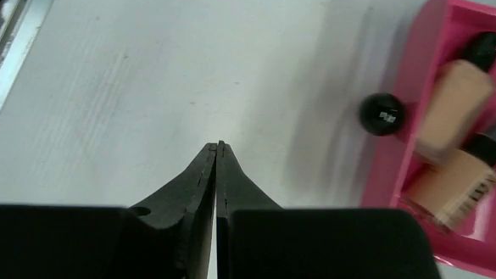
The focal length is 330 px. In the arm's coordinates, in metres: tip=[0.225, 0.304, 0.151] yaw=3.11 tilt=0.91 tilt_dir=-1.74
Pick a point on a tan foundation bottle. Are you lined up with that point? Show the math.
Tan foundation bottle: pixel (465, 86)
Spot straight below the gripper: (196, 136)
Gap right in the picture ≈ 0.166 m
Gap up in the picture ≈ 0.036 m
Picture right, in the arm's axes = (cos(yaw), sin(yaw)) = (cos(3.11), sin(3.11)) = (-1.000, 0.032)
Picture up, in the arm's axes = (-sin(yaw), cos(yaw)) = (-0.032, -1.000)
Move = gap right · picture right + gap up · picture up = 0.166 · (-1.000, 0.032) + 0.036 · (-0.032, -1.000) = (-0.167, -0.031) m
Target = tip + move = (0.225, 0.304) + (-0.167, -0.031) = (0.058, 0.273) m
Distance to move = √((-0.167)² + (-0.031)²) = 0.170 m
Lined up (within 0.02 m)? 0.170 ≥ 0.02, so no
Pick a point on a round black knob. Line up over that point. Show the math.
Round black knob: pixel (381, 110)
Spot straight below the gripper: (196, 136)
Gap right in the picture ≈ 0.117 m
Gap up in the picture ≈ 0.021 m
Picture right, in the arm's axes = (cos(yaw), sin(yaw)) = (cos(3.11), sin(3.11)) = (-1.000, 0.032)
Picture up, in the arm's axes = (-sin(yaw), cos(yaw)) = (-0.032, -1.000)
Move = gap right · picture right + gap up · picture up = 0.117 · (-1.000, 0.032) + 0.021 · (-0.032, -1.000) = (-0.118, -0.017) m
Target = tip + move = (0.225, 0.304) + (-0.118, -0.017) = (0.107, 0.287) m
Distance to move = √((-0.118)² + (-0.017)²) = 0.119 m
Lined up before moving (within 0.02 m)? 0.119 ≥ 0.02, so no
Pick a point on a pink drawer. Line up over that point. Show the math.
Pink drawer: pixel (446, 23)
Spot straight below the gripper: (196, 136)
Gap right in the picture ≈ 0.150 m
Gap up in the picture ≈ 0.076 m
Picture right, in the arm's axes = (cos(yaw), sin(yaw)) = (cos(3.11), sin(3.11)) = (-1.000, 0.032)
Picture up, in the arm's axes = (-sin(yaw), cos(yaw)) = (-0.032, -1.000)
Move = gap right · picture right + gap up · picture up = 0.150 · (-1.000, 0.032) + 0.076 · (-0.032, -1.000) = (-0.152, -0.071) m
Target = tip + move = (0.225, 0.304) + (-0.152, -0.071) = (0.073, 0.233) m
Distance to move = √((-0.152)² + (-0.071)²) = 0.168 m
Lined up before moving (within 0.02 m)? 0.168 ≥ 0.02, so no
